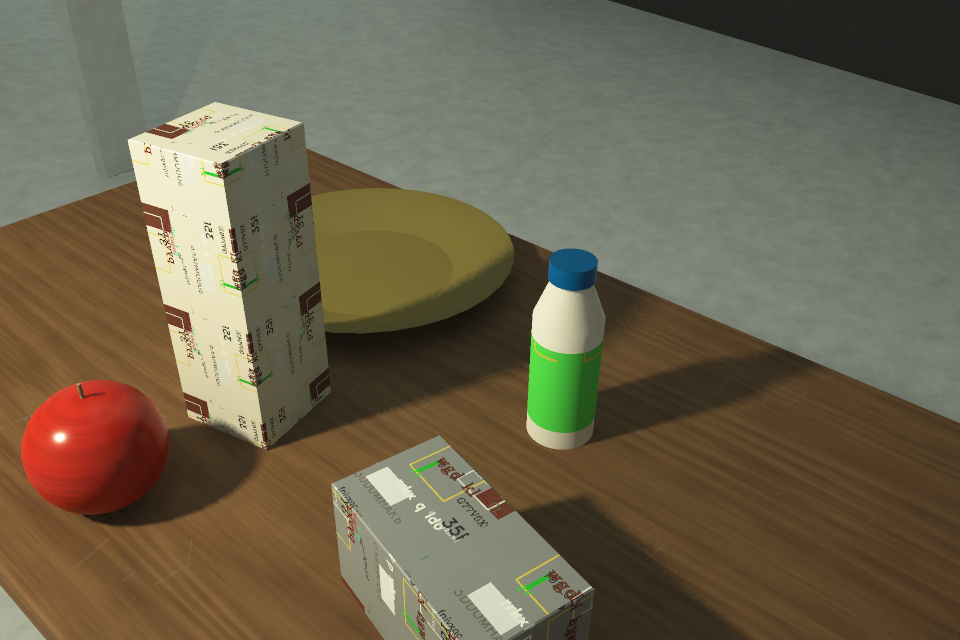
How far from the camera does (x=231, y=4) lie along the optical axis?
186.21 inches

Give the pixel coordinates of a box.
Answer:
(236, 266)

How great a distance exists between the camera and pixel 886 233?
8.723 ft

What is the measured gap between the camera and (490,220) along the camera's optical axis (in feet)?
2.728

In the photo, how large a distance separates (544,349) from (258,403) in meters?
0.188

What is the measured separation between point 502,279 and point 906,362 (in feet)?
5.583

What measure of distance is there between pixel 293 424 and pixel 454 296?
190mm

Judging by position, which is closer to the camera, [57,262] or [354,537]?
[354,537]

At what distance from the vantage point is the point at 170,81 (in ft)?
12.141

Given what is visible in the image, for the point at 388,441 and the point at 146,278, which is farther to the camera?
the point at 146,278

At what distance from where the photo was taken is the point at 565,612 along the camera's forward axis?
403 millimetres

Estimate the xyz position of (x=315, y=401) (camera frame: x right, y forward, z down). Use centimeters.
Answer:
(-11.8, 63.4, 5.8)

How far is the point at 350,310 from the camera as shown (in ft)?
2.409

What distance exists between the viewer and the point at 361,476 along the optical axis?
0.468 m

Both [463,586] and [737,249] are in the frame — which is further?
[737,249]

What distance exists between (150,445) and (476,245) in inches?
14.64

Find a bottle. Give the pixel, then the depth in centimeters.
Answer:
[566, 353], 55.7 centimeters

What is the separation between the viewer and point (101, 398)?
1.714ft

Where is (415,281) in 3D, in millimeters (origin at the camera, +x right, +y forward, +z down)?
(-56, 774, -34)
